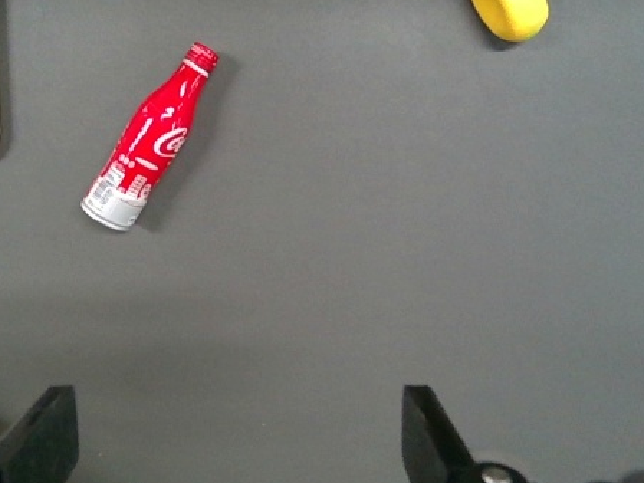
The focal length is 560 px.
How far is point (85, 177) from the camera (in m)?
0.553
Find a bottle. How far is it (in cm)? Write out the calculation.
Position in the image: (157, 130)
Edge pixels: (100, 221), (209, 48)
Size in the image = sqrt((209 - 100)^2 + (221 - 48)^2) = 204 px
True size: about 18.5 cm
Depth = focal length * true size / size in the image = 560 * 18.5 / 204 = 50.8 cm
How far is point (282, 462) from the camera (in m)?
0.580
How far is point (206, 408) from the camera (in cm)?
57.6
